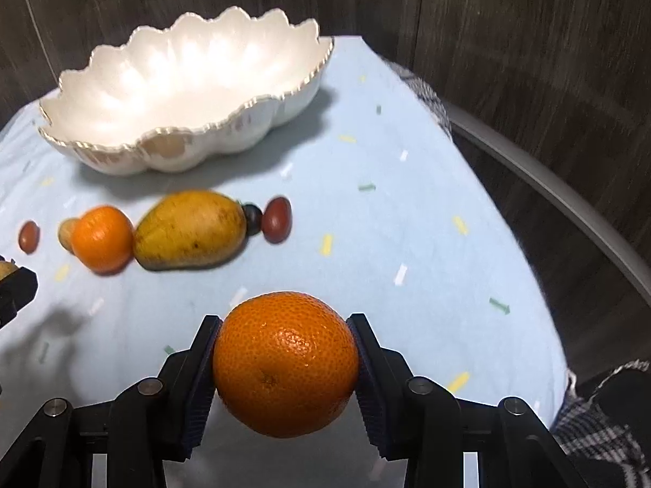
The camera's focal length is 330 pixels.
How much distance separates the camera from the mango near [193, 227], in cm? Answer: It's roughly 18.6 centimetres from the lens.
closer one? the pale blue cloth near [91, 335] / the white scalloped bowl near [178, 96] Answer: The pale blue cloth is in front.
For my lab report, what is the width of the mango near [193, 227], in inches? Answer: Around 1.8 inches across.
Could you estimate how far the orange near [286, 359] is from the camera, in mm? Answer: That's 84 millimetres.
